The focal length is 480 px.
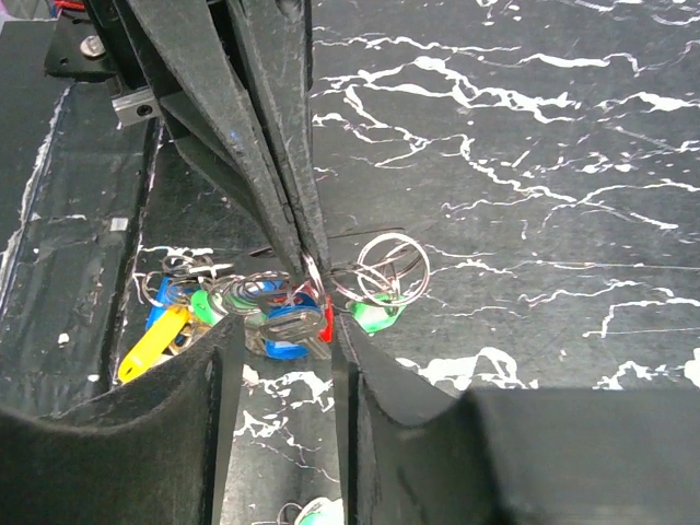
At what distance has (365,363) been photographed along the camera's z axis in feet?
0.325

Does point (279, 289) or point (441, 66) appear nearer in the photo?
point (279, 289)

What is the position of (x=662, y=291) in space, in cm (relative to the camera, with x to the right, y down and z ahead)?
(17.9, 1.7, 28.8)

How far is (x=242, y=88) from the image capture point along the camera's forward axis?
130 mm

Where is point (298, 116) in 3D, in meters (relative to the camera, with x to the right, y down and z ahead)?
(-0.015, -0.042, 0.135)

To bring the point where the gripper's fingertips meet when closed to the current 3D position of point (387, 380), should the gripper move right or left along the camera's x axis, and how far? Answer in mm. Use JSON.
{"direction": "right", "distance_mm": 27}

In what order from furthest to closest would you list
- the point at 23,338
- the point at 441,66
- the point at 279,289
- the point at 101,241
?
the point at 441,66 > the point at 101,241 > the point at 23,338 > the point at 279,289

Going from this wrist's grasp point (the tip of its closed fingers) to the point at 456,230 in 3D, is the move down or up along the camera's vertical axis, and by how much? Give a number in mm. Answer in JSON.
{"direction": "up", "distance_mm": 39}

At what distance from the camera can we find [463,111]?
33.2cm

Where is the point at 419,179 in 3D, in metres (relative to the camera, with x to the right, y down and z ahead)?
(0.043, -0.052, 0.307)

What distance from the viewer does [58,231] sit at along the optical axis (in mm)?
275

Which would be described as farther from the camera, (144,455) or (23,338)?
(23,338)

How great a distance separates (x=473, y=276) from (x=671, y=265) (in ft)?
0.392

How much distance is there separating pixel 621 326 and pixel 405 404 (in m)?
0.246

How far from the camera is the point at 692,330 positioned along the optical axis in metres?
0.279

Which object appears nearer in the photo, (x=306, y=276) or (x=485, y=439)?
(x=485, y=439)

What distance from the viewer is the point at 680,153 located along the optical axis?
0.330 meters

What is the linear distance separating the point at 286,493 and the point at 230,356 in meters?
0.138

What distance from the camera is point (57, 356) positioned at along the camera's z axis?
24.6 cm

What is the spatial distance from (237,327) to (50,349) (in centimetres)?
17.8

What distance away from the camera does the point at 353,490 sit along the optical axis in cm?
9.0

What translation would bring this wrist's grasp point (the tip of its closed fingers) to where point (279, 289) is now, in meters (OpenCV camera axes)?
(-0.005, -0.009, 0.024)

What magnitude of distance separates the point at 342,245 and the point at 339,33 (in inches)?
6.93

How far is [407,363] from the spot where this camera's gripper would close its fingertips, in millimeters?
126

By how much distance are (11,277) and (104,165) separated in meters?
0.089

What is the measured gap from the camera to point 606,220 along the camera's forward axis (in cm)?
30.5

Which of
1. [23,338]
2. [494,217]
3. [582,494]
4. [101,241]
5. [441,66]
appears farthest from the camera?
[441,66]
